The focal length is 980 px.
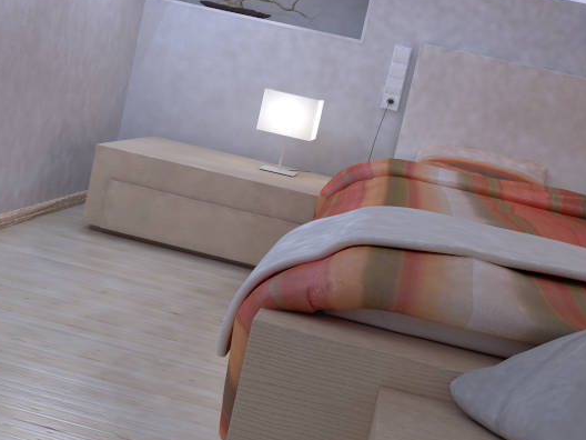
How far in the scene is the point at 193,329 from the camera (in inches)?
107

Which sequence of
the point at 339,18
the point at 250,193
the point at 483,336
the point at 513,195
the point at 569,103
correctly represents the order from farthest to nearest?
the point at 339,18, the point at 569,103, the point at 250,193, the point at 513,195, the point at 483,336

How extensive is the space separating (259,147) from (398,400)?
124 inches

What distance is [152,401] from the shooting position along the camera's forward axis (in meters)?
2.10

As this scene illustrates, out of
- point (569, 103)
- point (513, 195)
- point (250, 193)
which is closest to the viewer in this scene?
point (513, 195)

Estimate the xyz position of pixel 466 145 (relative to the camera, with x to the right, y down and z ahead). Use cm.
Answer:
(76, -33, 434)

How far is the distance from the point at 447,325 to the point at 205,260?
2138 mm

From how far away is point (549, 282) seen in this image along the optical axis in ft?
5.55

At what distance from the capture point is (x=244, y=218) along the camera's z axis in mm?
3631

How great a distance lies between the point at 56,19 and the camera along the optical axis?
3489 mm

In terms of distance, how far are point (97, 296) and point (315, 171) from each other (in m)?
1.89

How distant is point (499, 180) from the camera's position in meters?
3.57

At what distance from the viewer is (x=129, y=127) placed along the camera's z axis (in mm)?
4614

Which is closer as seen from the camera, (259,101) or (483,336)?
(483,336)

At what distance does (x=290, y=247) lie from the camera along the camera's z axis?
6.18 feet

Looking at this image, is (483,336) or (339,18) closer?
(483,336)

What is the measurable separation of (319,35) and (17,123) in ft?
5.29

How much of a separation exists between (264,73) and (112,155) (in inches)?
42.7

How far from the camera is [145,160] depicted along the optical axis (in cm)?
366

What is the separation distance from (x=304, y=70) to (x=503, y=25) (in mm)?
904

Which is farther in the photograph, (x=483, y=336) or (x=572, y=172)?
(x=572, y=172)

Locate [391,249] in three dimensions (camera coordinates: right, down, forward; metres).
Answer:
(0.17, 0.05, 1.68)

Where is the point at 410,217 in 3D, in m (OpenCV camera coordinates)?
(0.24, -0.01, 1.99)
